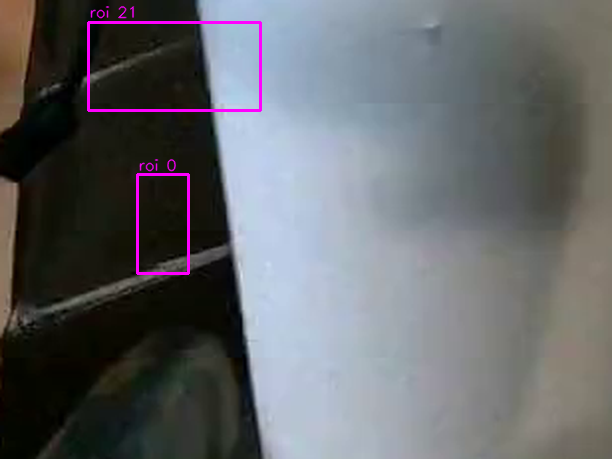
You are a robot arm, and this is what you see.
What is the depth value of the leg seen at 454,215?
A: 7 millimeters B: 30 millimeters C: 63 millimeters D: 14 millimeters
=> C: 63 millimeters
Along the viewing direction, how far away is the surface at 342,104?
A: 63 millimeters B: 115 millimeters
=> A: 63 millimeters
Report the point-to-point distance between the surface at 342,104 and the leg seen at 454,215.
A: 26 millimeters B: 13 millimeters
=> B: 13 millimeters
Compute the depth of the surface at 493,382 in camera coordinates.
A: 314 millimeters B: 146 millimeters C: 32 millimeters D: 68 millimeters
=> D: 68 millimeters
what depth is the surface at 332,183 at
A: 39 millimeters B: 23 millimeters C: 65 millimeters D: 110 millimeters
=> C: 65 millimeters
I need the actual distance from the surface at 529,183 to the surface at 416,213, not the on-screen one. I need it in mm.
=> 9 millimeters.
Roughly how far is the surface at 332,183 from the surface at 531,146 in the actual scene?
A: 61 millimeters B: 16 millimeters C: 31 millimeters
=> B: 16 millimeters
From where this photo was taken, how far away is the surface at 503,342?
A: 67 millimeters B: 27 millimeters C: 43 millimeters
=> A: 67 millimeters
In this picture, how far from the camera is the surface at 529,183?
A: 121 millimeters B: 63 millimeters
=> B: 63 millimeters
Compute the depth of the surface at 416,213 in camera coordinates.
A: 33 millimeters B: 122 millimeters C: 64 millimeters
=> C: 64 millimeters
